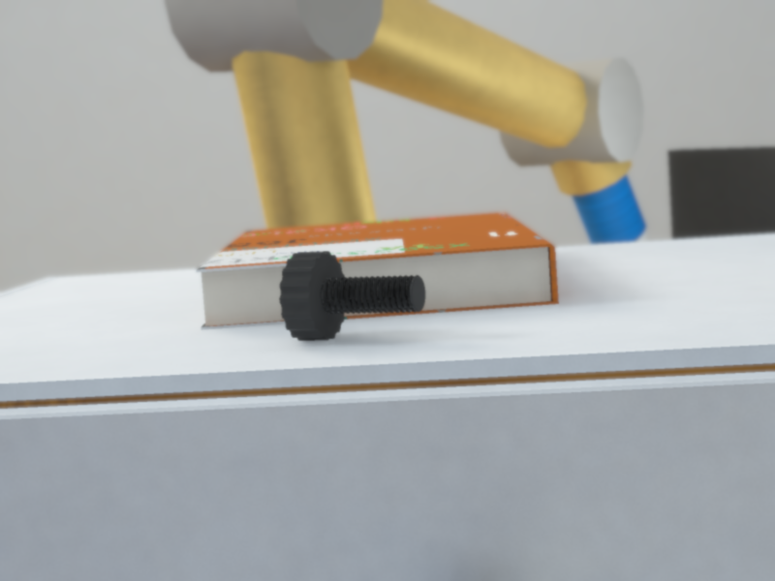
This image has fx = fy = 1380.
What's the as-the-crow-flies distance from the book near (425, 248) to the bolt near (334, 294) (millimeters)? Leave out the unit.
76

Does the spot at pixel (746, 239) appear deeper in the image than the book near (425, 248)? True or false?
true

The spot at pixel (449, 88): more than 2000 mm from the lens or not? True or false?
false

